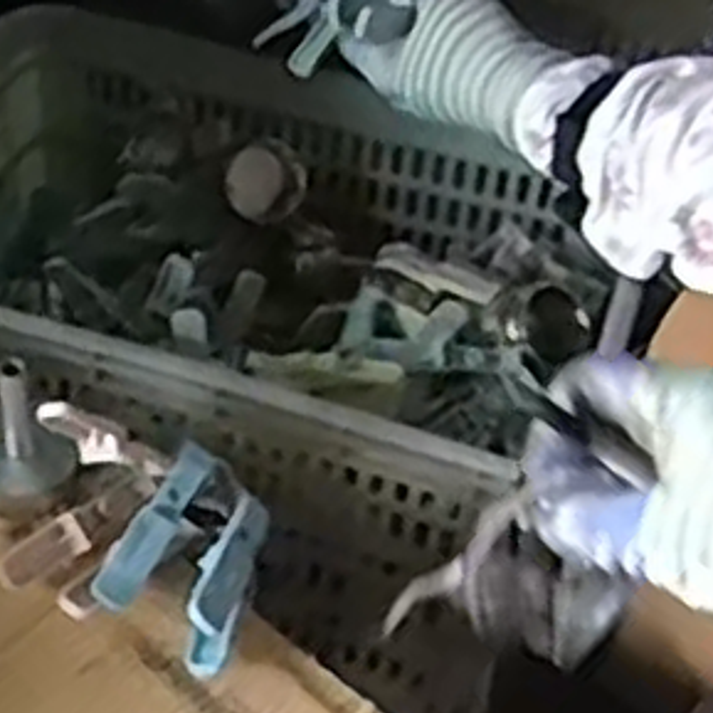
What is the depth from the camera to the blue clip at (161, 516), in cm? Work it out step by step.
Opposite edges: (211, 456), (105, 608)
True size across the view ≈ 9.6 cm
Size in pixels = √((211 - 105)² + (608 - 456)²) = 185 px
Focal length ≈ 1450 px
Distance = focal length · true size / size in pixels = 1450 · 9.6 / 185 = 75.2 cm
